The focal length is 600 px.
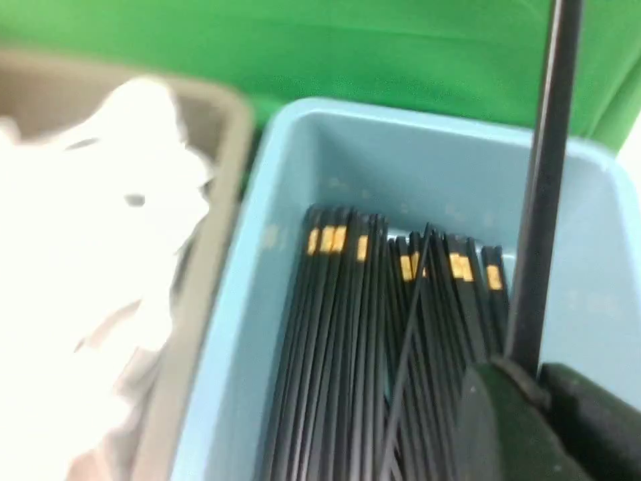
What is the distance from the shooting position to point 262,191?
364 millimetres

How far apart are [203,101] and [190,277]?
5.18 inches

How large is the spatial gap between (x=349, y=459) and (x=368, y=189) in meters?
0.195

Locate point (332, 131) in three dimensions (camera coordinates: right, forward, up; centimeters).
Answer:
(0.8, 42.2, 7.5)

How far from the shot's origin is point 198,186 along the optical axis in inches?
14.65

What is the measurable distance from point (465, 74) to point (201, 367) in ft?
0.851

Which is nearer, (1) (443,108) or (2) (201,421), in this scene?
(2) (201,421)

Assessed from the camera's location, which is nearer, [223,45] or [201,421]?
[201,421]

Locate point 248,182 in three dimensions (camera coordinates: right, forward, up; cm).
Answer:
(-4.5, 38.1, 3.6)

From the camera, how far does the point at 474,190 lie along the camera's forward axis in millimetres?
436

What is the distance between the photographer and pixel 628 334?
13.36 inches

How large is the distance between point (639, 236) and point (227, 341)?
0.249m

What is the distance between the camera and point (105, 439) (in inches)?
10.91

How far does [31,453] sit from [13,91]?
248 mm

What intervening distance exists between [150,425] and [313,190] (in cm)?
22.4

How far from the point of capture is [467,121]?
0.422 meters

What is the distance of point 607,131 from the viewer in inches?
16.06

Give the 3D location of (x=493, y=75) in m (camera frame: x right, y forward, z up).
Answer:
(0.114, 0.409, 0.109)

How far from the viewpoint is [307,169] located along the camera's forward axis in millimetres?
430

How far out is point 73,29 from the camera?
0.403 meters

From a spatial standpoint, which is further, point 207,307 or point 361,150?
point 361,150
